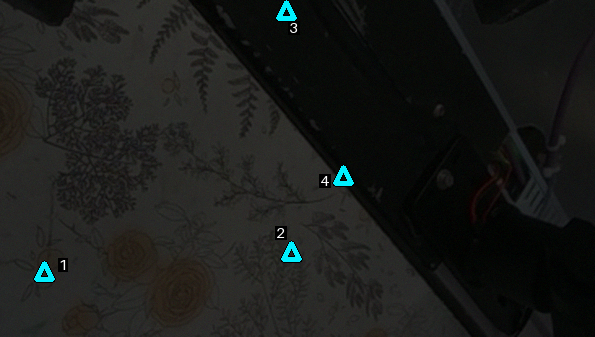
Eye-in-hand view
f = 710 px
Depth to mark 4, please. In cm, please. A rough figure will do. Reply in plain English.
I'd estimate 46 cm.
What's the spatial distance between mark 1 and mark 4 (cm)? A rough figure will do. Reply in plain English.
roughly 20 cm
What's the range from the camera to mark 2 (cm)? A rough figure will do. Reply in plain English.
44 cm.
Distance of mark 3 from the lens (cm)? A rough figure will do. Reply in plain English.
Mark 3 sits about 39 cm away.
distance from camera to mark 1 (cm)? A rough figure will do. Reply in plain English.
Roughly 34 cm from the viewpoint.
